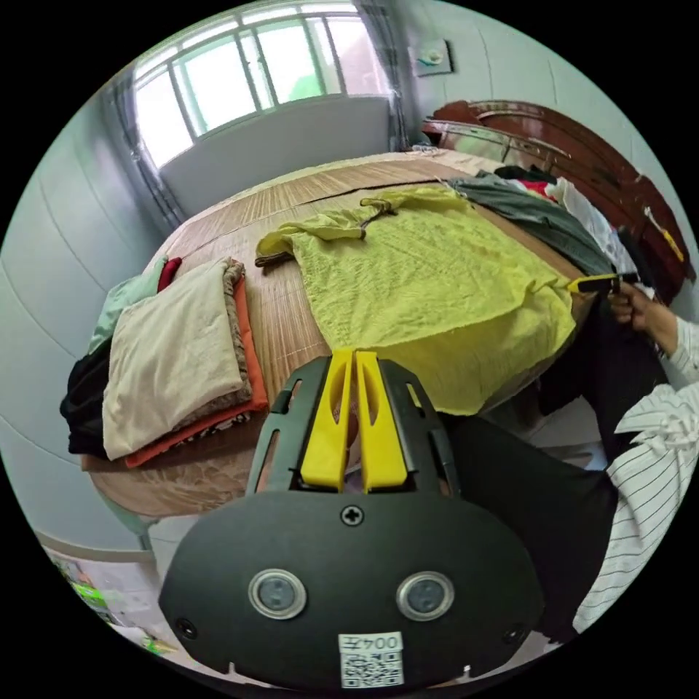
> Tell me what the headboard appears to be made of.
The headboard appears to be made of dark, polished wood.
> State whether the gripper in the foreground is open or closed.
The gripper is closed or very nearly closed, with its yellow jaws together at the tips.
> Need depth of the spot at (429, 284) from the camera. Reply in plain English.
The spot at (429, 284) lies at roughly 35.5 cm from the camera.
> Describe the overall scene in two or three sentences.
A bedroom is seen through a fisheye lens, with a yellow garment spread out on a bed between a stack of folded clothes on the left and a loose pile of clothing on the right. A person in a striped white top and dark trousers is at the right, holding a yellow-and-black tool near the yellow garment. There is a bright window with dark curtains behind the bed.
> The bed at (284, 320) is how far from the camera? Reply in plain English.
The bed at (284, 320) appears at a camera distance of 34.8 cm.
